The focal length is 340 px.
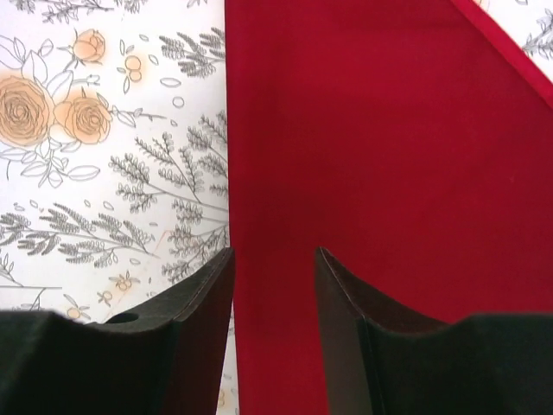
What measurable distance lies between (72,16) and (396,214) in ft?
0.681

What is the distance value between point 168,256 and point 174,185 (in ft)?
0.142

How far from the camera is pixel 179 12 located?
0.585ft

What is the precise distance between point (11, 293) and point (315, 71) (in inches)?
9.20

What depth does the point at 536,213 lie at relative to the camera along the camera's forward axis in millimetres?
181

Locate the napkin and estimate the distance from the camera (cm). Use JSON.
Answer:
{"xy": [363, 130], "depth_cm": 18.1}

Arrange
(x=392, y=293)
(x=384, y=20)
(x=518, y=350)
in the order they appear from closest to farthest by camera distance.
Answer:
(x=518, y=350), (x=384, y=20), (x=392, y=293)

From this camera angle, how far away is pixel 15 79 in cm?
19.1

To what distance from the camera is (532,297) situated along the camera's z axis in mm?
190

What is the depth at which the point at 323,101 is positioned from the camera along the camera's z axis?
18.0 cm

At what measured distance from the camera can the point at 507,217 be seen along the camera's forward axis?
7.21 inches

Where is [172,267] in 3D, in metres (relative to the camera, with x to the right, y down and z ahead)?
(-0.063, 0.034, 0.205)

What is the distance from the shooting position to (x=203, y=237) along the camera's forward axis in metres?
0.200

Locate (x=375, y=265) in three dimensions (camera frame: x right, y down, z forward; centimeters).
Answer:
(5.6, 3.1, 19.4)

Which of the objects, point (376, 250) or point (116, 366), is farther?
point (376, 250)

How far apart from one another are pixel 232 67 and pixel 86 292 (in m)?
0.163

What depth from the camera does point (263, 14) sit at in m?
0.173

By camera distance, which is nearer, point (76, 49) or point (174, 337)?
point (174, 337)
